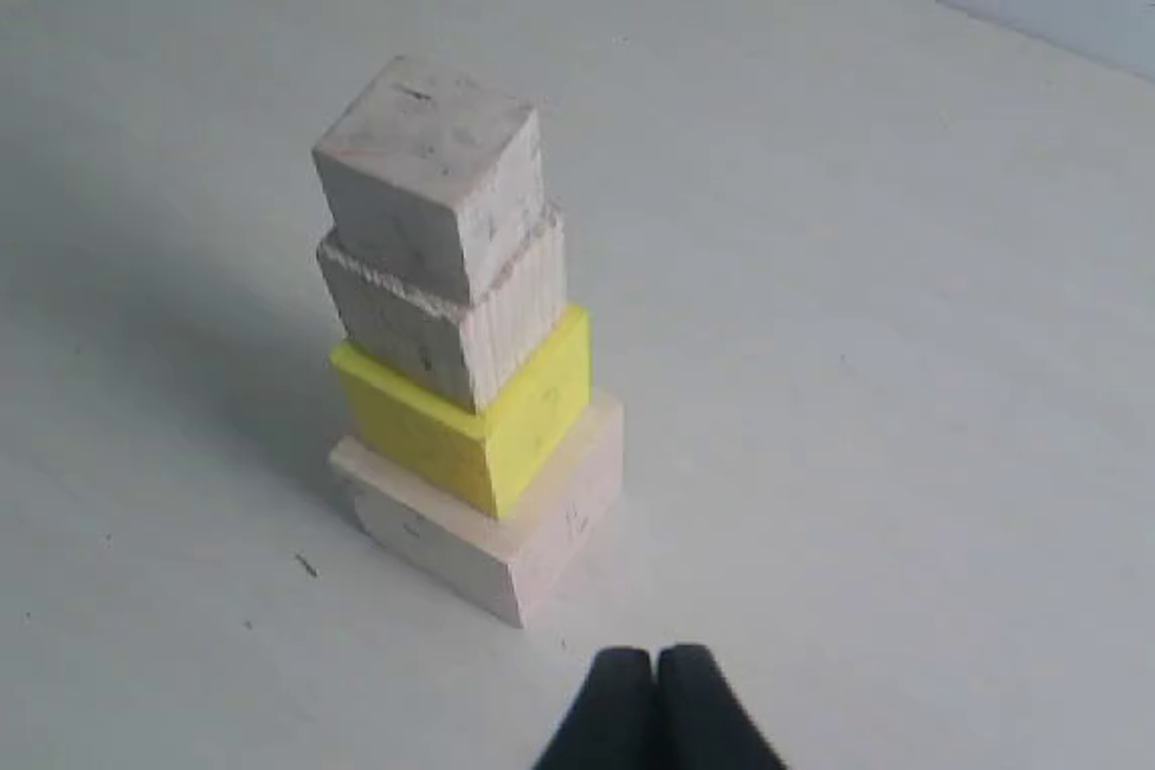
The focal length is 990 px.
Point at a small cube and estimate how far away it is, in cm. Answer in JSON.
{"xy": [432, 160], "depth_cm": 23.9}
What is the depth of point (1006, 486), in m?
0.455
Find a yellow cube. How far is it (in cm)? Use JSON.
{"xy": [480, 458], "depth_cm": 31.5}
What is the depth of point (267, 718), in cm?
40.1
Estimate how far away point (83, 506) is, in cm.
44.7
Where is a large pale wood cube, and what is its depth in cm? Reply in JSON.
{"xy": [458, 351], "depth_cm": 27.5}
